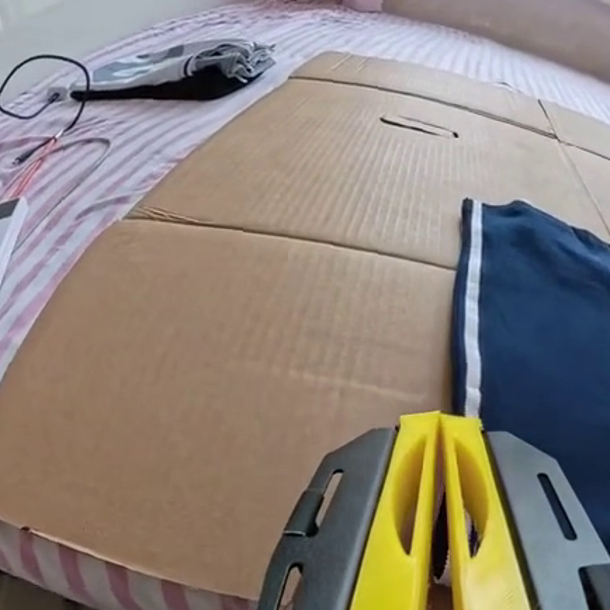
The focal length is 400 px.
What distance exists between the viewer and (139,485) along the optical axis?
295 mm

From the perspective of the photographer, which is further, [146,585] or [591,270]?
[591,270]

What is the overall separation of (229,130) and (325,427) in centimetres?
66.4

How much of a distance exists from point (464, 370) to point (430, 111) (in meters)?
0.824

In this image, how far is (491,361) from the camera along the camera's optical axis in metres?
0.340

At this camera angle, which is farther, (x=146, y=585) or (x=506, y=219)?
(x=506, y=219)

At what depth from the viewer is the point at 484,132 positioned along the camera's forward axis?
0.861 m

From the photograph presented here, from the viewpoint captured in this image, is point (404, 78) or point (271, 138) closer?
point (271, 138)

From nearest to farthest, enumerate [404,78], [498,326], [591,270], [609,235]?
[498,326] → [591,270] → [609,235] → [404,78]

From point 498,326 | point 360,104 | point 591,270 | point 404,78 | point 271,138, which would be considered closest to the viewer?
point 498,326

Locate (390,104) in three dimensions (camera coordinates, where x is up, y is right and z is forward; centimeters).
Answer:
(50.1, 17.5, 93.2)

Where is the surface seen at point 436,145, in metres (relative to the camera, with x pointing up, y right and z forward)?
(0.334, 0.242, 0.763)

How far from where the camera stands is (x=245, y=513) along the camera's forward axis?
277 mm

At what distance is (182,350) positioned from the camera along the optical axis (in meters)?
0.386

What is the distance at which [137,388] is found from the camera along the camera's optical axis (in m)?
0.358

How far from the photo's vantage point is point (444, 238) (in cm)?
52.0

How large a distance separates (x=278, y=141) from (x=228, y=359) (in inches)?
19.64

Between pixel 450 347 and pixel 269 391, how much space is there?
18.5 cm

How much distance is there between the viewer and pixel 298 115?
839 mm

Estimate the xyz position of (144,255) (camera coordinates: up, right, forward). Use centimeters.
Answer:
(6.8, -19.9, 49.2)

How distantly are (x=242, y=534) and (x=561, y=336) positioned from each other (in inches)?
14.82

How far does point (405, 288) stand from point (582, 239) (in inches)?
11.86

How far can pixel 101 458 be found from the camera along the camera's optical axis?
1.024 ft
